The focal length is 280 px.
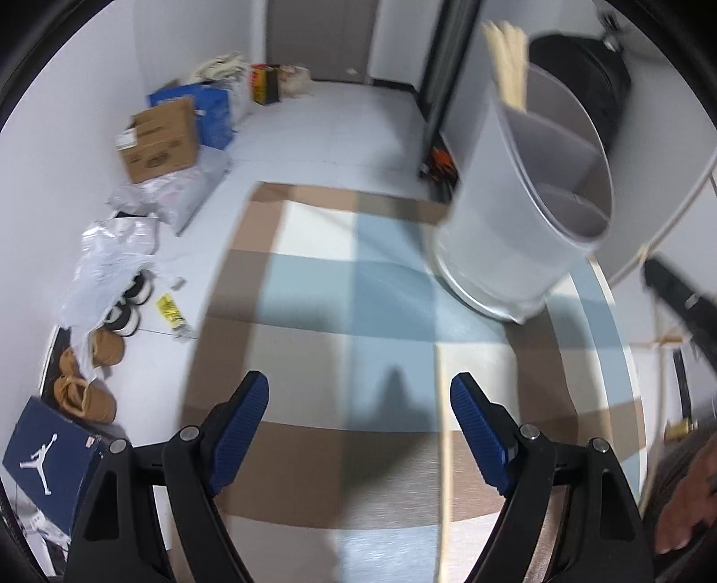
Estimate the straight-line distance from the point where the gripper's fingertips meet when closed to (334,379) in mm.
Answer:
41

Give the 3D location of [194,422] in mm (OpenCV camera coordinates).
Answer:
(-100, 72, 138)

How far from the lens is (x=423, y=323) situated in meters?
0.20

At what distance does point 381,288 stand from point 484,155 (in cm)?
11.9

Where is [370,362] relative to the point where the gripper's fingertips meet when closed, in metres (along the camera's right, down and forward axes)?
(0.009, 0.001, 0.045)

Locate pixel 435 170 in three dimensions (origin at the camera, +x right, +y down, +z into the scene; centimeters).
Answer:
(30.3, -52.6, 95.1)

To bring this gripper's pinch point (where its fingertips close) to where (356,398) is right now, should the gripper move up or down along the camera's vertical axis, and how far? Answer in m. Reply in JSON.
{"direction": "down", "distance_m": 0.021}

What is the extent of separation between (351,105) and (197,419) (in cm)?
181.4

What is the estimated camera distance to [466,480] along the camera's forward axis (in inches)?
5.54

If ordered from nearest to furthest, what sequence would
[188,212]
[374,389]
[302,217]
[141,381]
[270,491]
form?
[270,491] → [374,389] → [302,217] → [141,381] → [188,212]

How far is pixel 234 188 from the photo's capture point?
2.804ft

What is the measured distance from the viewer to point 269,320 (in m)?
0.18

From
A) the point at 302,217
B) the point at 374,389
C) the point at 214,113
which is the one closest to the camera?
the point at 374,389

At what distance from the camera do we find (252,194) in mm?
243

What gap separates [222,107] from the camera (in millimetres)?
824

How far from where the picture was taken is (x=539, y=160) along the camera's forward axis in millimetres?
139

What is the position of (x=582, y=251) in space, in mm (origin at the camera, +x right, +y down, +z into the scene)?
(135, -33, 123)

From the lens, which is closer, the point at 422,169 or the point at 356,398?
the point at 356,398

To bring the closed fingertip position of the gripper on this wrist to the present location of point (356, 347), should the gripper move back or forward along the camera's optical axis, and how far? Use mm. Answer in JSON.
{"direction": "forward", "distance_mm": 49}

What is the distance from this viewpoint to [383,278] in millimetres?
210

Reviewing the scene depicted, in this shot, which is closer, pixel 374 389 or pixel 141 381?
pixel 374 389

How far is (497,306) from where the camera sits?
0.625 feet

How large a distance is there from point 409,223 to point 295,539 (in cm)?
26.4

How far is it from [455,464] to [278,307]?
15.8 centimetres

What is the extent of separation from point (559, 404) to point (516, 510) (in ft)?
0.61

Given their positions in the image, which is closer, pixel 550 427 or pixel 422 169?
pixel 550 427

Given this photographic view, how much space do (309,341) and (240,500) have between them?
112 mm
